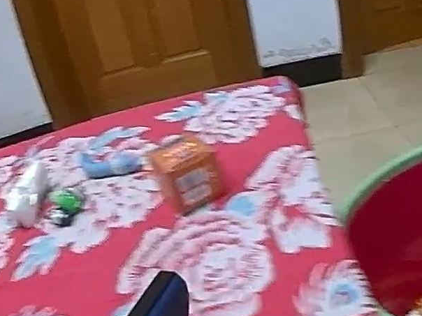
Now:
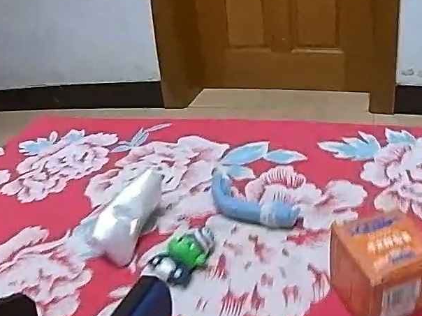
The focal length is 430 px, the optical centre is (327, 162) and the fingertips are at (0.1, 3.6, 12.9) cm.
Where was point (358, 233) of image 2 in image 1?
[159, 151]
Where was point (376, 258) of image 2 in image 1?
[168, 159]
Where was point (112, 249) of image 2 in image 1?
[22, 218]
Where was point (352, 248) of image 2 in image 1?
[155, 159]
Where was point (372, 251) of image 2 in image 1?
[166, 156]
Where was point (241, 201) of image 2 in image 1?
[101, 165]
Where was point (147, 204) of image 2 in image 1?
[39, 183]
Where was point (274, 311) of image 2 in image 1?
[126, 220]
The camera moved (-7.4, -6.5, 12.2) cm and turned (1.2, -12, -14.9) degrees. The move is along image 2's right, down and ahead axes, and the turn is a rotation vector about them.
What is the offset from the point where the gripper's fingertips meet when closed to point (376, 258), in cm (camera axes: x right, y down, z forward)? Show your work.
In image 1: (168, 159)
Lens distortion: small
Without the rotation = (168, 159) rotated by (-1.2, 12, 14.9) degrees = (268, 140)
Shift in y = 140 - 258 = -118 px
Pixels from centre = 140 - 162 = -22 px
Depth = (focal length * move down - pixels from centre * move ahead) / shift = (430 * (-6.5) - (-22) * 12.2) / (-118) = (-2795 - (-268.4)) / (-118) = -2526.6 / (-118) = 21.4 cm
Right of the camera = (x - centre x) * depth / focal length = (376 - 327) * 21.4 / 430 = 2.4 cm
Down from the camera = (y - centre y) * depth / focal length = (258 - 162) * 21.4 / 430 = 4.8 cm
Offset = (right, down, depth) - fingertips = (2.4, 4.8, 21.4) - (0.1, 3.6, 12.9) = (2.3, 1.2, 8.5) cm
Between the fingers? no
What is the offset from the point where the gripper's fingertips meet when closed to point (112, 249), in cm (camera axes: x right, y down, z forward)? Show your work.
In image 1: (22, 218)
Lens distortion: too large to triangulate
Estimated depth ≈ 25.2 cm
Right of the camera ≈ -14.1 cm
Down from the camera ≈ 5.7 cm
Offset = (right, down, depth) - fingertips = (-14.1, 5.7, 25.2) - (0.1, 3.6, 12.9) = (-14.2, 2.1, 12.3) cm
Between the fingers? no
